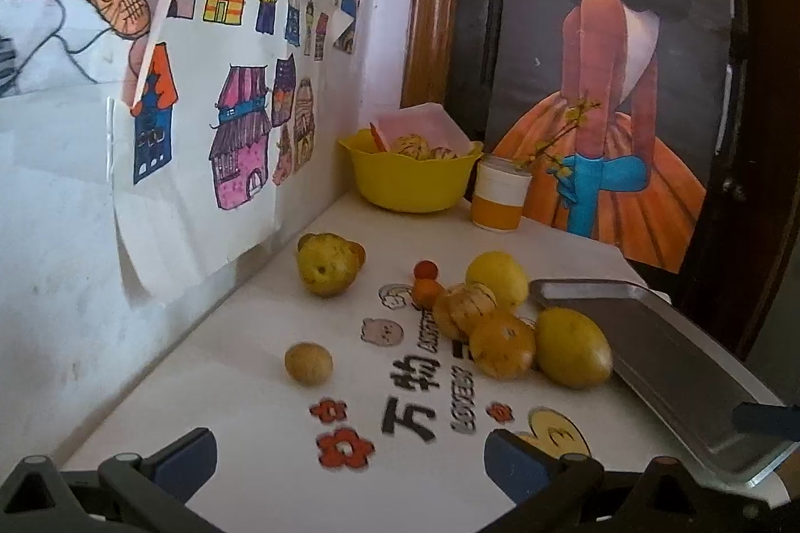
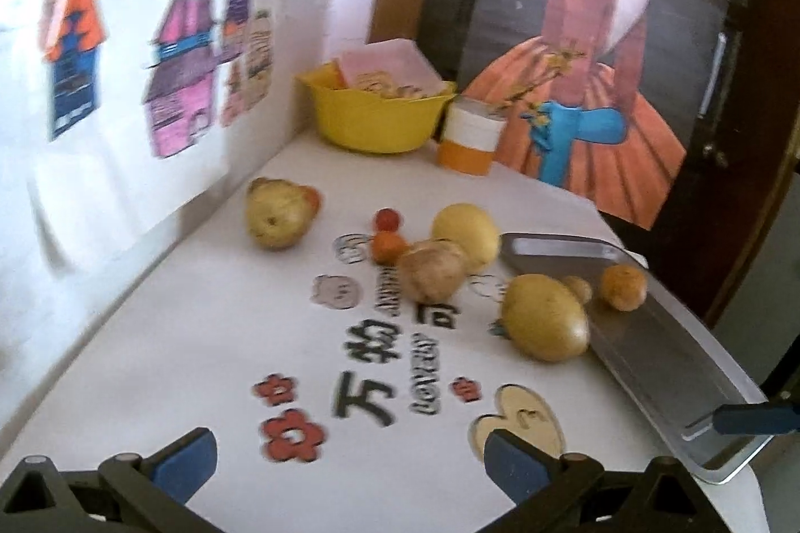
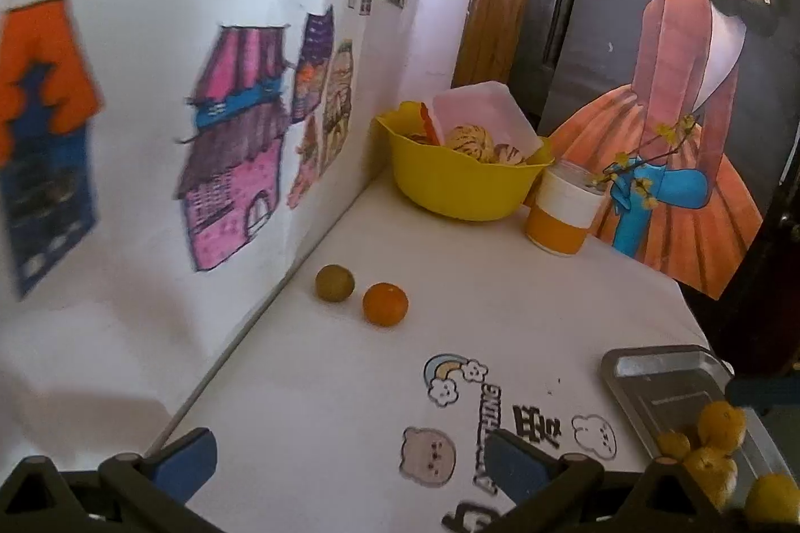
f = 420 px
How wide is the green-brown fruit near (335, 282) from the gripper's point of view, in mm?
30

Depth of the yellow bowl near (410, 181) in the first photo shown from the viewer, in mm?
542

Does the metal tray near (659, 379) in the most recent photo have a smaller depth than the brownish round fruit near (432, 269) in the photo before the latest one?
No.

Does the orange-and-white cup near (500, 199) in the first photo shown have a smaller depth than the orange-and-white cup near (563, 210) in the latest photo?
No.

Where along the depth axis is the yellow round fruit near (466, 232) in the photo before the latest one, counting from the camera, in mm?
312

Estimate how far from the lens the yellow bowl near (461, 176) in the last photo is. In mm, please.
403

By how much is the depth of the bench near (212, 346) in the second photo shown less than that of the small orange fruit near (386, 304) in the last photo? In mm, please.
62

